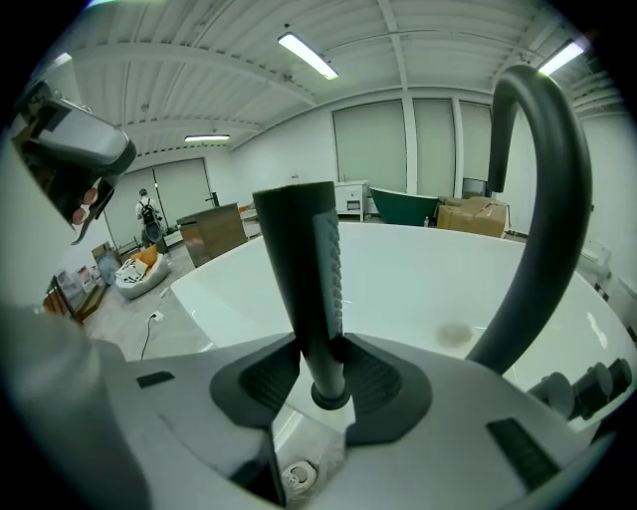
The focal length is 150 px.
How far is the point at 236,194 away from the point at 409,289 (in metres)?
6.36

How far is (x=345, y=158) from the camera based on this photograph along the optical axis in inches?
126.68

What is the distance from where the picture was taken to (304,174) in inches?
148.81

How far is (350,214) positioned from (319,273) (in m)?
3.69

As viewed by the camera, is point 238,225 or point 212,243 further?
point 238,225

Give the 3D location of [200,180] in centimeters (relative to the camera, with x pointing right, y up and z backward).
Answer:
(-413.3, 263.0, -411.4)

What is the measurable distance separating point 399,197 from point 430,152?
4.552ft

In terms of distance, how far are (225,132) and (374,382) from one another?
574.4 cm

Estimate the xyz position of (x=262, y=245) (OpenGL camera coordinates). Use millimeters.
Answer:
(-251, 47, -637)

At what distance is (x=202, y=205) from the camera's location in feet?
14.57

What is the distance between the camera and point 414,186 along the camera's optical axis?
272.4 cm

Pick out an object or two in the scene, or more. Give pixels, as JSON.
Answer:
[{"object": "spout", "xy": [541, 199]}]

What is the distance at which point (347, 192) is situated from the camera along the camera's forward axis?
299.7 cm

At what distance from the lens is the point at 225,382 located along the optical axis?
0.196ft

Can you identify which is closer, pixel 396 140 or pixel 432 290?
pixel 432 290

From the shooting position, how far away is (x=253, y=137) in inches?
152.55

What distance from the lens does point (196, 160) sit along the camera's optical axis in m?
3.78

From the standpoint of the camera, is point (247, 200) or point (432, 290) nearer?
point (432, 290)
